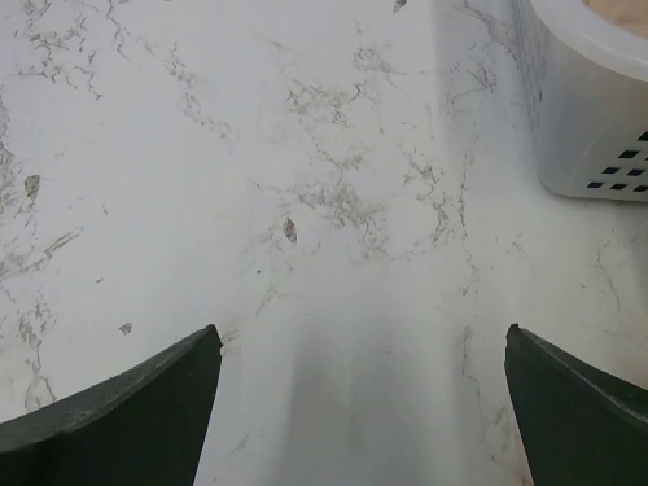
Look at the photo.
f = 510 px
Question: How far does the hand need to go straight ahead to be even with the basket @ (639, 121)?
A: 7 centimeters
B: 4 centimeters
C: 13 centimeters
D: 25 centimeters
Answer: A

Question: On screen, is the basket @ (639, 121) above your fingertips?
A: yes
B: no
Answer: A

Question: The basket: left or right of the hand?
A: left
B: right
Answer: B

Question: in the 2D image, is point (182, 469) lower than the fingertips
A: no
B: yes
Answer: B

